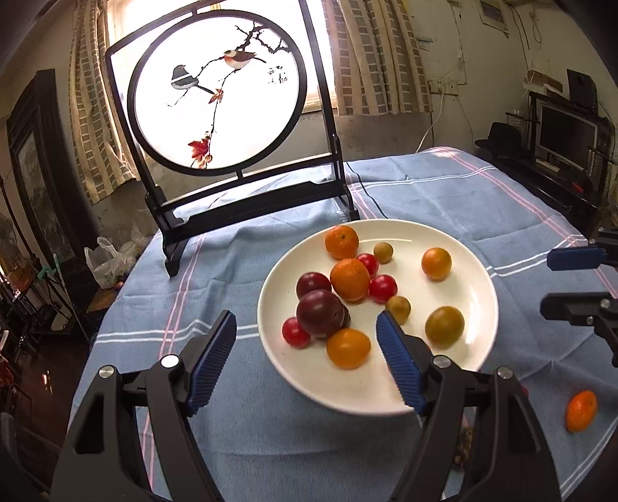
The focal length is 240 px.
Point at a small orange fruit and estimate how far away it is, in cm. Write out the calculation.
Pixel: (350, 279)
Opposite edges: (341, 260), (360, 299)
Size in the image = sqrt((360 - 341)**2 + (299 - 260)**2) = 43 px
Actual size ~ 4.6 cm
Depth = focal length * actual size / size in the image = 240 * 4.6 / 43 = 25.7 cm
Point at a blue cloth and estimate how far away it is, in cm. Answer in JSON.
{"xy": [271, 445], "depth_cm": 15.2}
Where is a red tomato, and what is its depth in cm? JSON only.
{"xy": [382, 288], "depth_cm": 23.5}
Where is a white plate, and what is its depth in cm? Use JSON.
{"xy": [367, 389], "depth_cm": 17.5}
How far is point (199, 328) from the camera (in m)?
0.252
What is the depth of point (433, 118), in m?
0.914
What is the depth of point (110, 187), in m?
0.753
